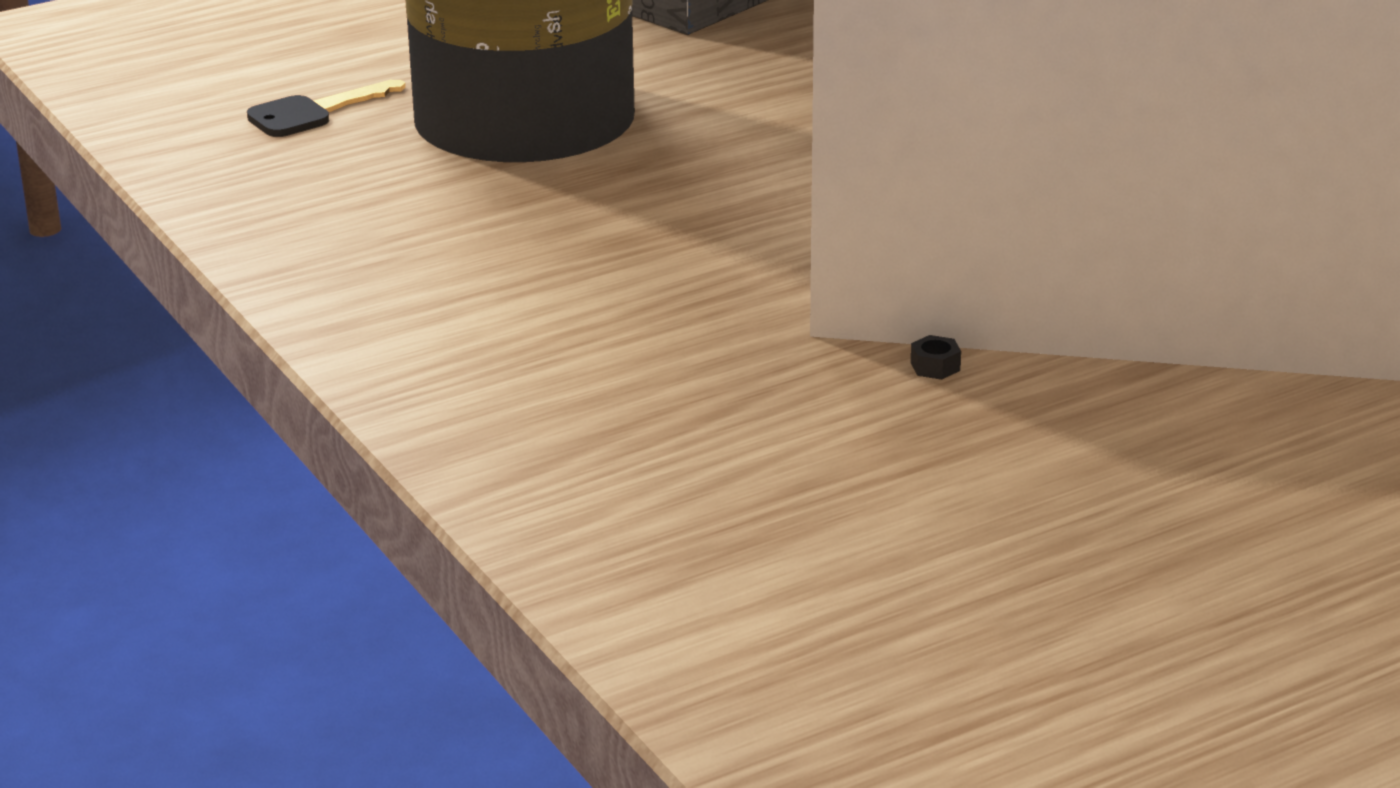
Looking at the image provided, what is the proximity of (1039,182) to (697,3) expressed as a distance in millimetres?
264

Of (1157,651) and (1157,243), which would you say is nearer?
(1157,651)

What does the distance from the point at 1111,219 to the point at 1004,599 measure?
5.32 inches

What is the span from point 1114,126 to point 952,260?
6.2 cm

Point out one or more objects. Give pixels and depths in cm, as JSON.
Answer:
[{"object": "nut", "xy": [935, 357], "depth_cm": 75.8}]

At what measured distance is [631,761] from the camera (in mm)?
622

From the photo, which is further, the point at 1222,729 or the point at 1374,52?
the point at 1374,52

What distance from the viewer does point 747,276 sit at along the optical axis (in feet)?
2.680

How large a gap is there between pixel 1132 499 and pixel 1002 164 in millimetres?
104

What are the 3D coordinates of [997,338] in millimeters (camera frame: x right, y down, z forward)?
(86, -16, 774)

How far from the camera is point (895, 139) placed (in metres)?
0.748

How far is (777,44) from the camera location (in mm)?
973

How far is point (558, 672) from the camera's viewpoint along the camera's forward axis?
0.647 metres

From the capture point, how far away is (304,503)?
2005 mm

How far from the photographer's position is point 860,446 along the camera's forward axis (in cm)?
73.0

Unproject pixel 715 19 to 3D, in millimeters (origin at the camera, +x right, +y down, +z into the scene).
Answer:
(6, -138, 989)

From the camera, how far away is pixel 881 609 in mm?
663

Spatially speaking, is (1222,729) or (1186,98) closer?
(1222,729)
